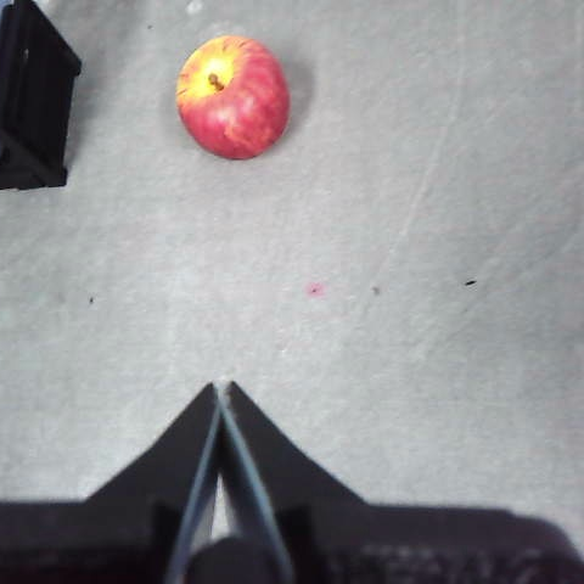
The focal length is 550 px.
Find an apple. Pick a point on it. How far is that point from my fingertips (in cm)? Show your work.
Where the fingertips would meet: at (223, 396), depth ≈ 13.4 cm
Apple: at (231, 85), depth ≈ 34.2 cm
Forward = object depth - fingertip depth = 34.2 - 13.4 = 20.8 cm
Right of the fingertips ≈ 0.5 cm
Down from the fingertips ≈ -15.3 cm
Total distance = √(forward² + right² + down²) = √(20.8² + 0.5² + (-15.3)²) = 25.8 cm
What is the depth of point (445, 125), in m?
0.359
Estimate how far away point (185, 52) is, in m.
0.445
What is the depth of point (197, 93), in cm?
34.7
